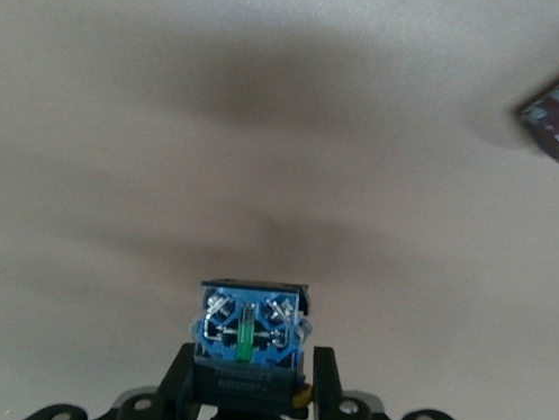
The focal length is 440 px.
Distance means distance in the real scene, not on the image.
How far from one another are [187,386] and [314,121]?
12.5cm

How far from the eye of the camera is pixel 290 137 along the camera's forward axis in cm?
20.6

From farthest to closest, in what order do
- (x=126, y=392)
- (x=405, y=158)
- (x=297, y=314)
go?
(x=126, y=392) → (x=405, y=158) → (x=297, y=314)

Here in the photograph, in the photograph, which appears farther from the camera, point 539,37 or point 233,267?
point 233,267

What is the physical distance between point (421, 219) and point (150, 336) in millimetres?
167

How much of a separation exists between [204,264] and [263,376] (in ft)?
0.348

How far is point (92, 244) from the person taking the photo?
23.4 centimetres

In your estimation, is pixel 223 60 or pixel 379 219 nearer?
pixel 223 60

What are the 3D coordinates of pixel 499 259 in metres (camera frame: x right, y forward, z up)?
(0.116, 0.225, -0.026)

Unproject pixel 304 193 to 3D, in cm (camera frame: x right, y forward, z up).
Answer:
(1.2, 21.6, 0.8)

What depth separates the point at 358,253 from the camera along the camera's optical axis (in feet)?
0.746

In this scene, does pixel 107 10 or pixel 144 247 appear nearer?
pixel 107 10

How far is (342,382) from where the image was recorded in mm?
262

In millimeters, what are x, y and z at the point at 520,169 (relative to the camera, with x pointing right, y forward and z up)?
(115, 205, 19)

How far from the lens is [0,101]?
0.206 meters

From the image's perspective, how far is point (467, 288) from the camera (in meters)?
0.232

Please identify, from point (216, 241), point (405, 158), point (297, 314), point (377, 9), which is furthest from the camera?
point (216, 241)

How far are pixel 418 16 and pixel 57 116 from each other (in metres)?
0.170

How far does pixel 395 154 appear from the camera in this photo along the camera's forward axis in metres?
0.206

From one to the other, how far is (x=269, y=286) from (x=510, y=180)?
134 mm

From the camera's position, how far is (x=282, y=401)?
136 mm

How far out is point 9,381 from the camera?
27.6 cm

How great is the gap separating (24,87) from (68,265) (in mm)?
95
